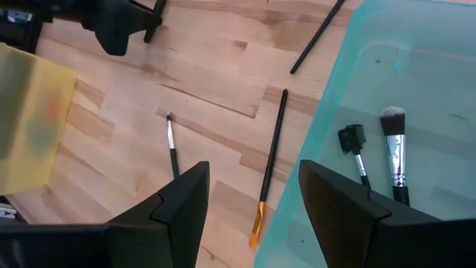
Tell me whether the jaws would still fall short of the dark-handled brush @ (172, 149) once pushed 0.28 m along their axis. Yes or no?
No.
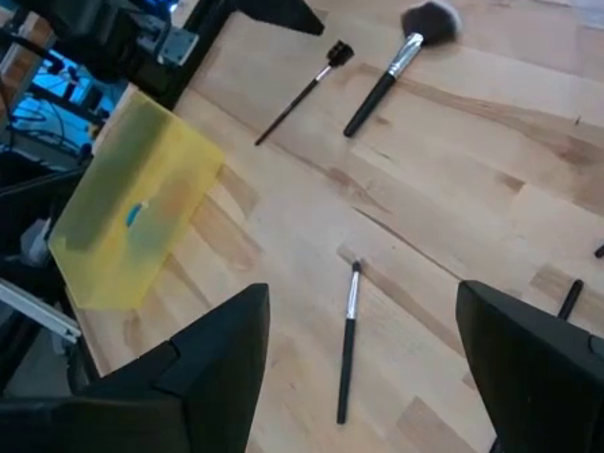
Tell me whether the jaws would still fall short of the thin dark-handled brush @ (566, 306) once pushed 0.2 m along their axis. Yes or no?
No.
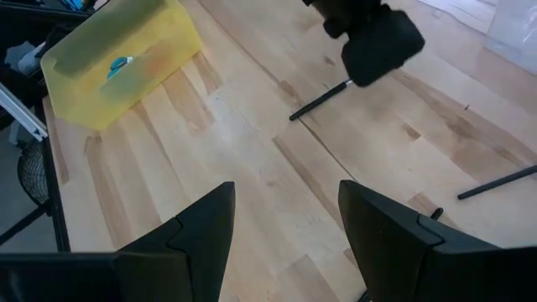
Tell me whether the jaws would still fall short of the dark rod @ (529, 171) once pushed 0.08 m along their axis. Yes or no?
Yes.
